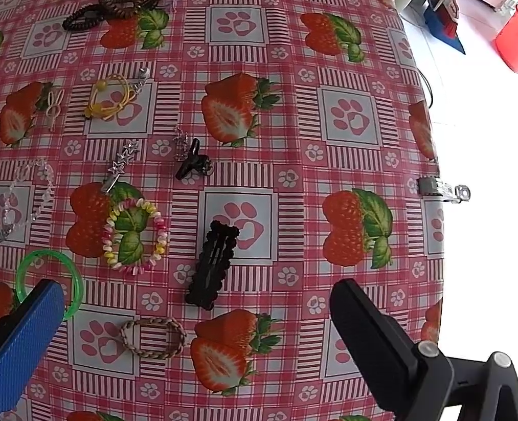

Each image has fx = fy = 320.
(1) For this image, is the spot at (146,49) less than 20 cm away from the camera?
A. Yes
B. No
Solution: B
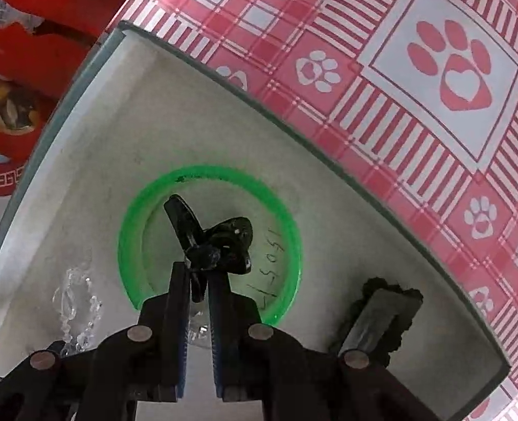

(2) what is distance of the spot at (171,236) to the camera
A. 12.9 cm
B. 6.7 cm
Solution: A
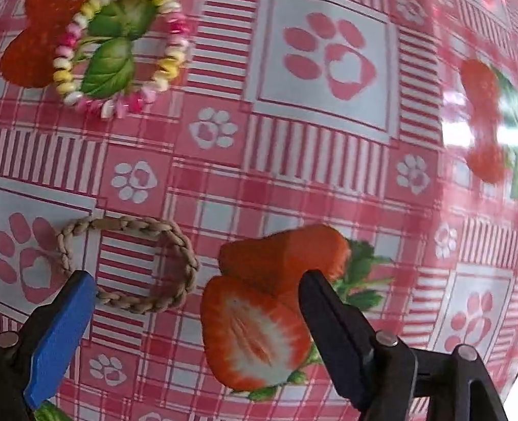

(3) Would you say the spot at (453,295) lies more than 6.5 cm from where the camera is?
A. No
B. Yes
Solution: B
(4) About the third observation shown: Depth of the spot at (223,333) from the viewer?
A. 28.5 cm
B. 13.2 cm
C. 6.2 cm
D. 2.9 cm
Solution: B
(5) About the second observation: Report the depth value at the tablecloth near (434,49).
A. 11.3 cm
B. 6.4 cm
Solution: A
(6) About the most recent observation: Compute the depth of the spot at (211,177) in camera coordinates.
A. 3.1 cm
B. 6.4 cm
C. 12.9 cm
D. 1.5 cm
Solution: C
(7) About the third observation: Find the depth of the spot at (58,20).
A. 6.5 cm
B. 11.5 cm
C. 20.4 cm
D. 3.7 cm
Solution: B
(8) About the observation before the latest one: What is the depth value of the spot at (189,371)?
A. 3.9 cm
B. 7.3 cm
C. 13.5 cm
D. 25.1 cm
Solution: C
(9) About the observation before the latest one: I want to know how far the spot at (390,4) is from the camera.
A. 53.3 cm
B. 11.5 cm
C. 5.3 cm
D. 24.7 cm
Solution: B
